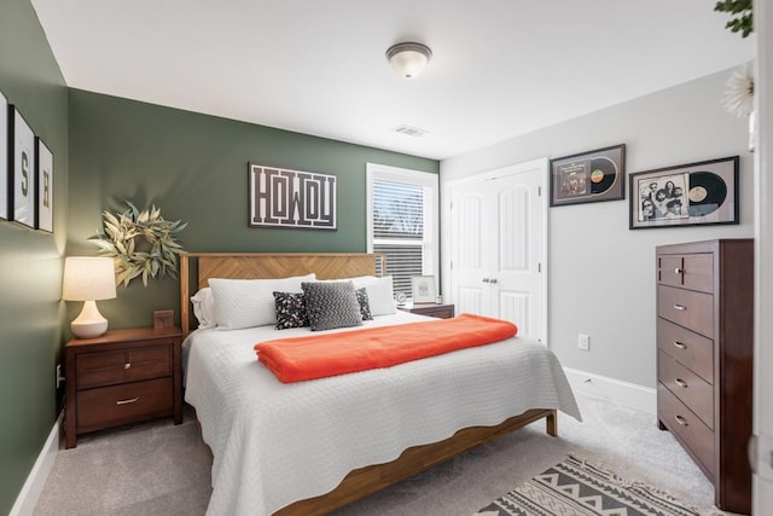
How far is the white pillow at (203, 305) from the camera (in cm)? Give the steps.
Edges: (201, 288), (211, 327)
Real size ≈ 32.0 cm
Apparent size = √((211 − 201)² + (327 − 288)²) = 40 px
Focal length ≈ 390 px
Depth = focal length × real size ÷ apparent size = 390 × 32.0 ÷ 40 = 312.0 cm
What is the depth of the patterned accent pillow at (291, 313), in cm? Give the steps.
Edges: (290, 292), (290, 328)
Real size ≈ 27.5 cm
Apparent size = 328 − 292 = 36 px
Depth = focal length × real size ÷ apparent size = 390 × 27.5 ÷ 36 = 297.9 cm
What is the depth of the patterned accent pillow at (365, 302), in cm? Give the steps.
Edges: (360, 287), (368, 320)
Real size ≈ 28.9 cm
Apparent size = √((368 − 360)² + (320 − 287)²) = 34 px
Depth = focal length × real size ÷ apparent size = 390 × 28.9 ÷ 34 = 331.5 cm
